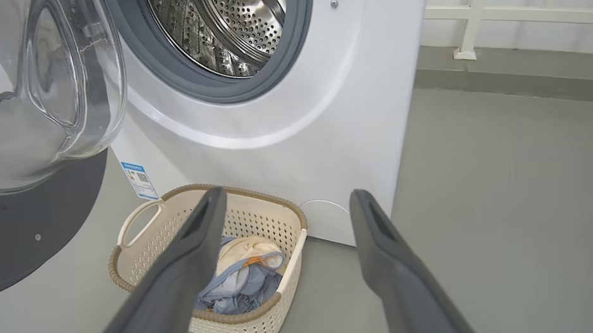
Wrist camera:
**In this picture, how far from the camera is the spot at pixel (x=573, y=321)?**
46.4 centimetres.

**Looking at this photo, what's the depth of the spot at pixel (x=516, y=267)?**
53.9 centimetres.

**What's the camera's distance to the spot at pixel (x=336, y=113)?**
Estimated at 40.9 centimetres.

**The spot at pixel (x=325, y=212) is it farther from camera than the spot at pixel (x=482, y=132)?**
nope

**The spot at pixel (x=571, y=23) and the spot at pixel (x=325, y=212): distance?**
I'd say 105.7 centimetres.

